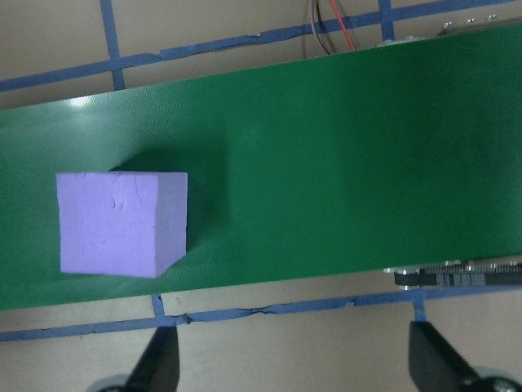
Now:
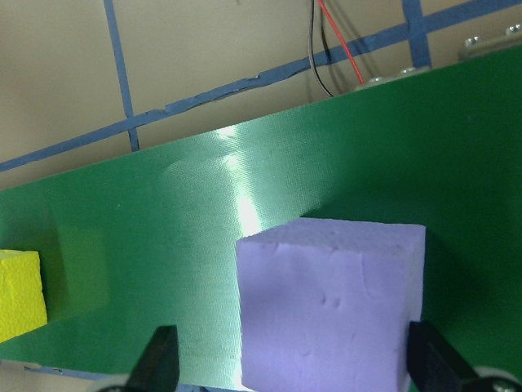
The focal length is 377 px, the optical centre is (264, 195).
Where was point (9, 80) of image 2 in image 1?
out of view
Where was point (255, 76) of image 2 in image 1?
[257, 34]
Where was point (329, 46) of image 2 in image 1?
[323, 19]
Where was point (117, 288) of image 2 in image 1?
hidden
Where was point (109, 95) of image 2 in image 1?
[89, 33]
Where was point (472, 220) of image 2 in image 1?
[446, 135]
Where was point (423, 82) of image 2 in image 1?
[422, 45]
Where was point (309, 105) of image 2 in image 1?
[343, 53]
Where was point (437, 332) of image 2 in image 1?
on the gripper
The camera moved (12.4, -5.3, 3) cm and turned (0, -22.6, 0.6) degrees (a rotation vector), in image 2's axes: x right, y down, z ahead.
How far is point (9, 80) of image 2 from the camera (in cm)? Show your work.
Match in image 1: out of view, so can't triangulate
Depth ~ 41.0 cm
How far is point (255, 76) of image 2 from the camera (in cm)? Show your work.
Match in image 1: (257, 34)
Lens distortion: small
With the camera's turn undone = (257, 34) rotated by (0, 22.6, -0.6) degrees = (411, 21)
Parallax in x = 411 - 255 = 156 px
Pixels from centre = 411 - 264 = 147 px
Depth = (focal length * move right - pixels from centre * move ahead) / parallax = (377 * 12.4 - 147 * 3) / 156 = (4674.8 - 441) / 156 = 4233.8 / 156 = 27.1 cm
